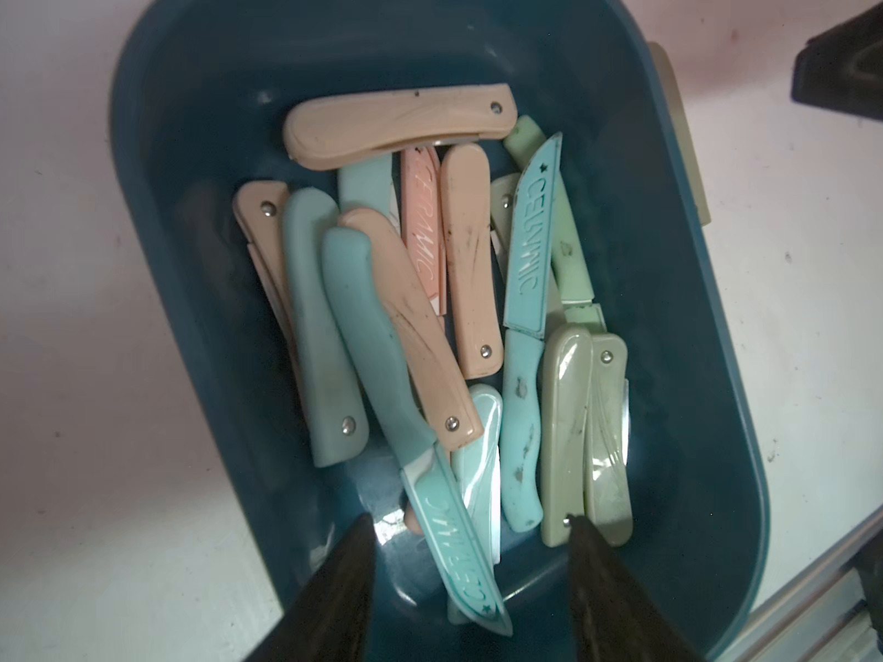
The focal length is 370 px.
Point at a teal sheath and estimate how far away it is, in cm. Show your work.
Position in the image: (530, 240)
Edges: (523, 331), (539, 148)
Apparent size = √((539 − 523)² + (331 − 148)²) = 184 px
Real size ≈ 7.7 cm
Distance = focal length × real size / apparent size = 370 × 7.7 / 184 = 15.5 cm
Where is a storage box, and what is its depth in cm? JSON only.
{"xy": [705, 354], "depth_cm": 14.3}
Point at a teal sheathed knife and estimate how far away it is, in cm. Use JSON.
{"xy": [453, 516], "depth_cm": 15.3}
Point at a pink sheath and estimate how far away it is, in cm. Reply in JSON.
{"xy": [425, 229], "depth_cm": 16.0}
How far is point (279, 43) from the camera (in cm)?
11.3
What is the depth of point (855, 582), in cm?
24.9
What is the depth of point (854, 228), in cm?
25.5
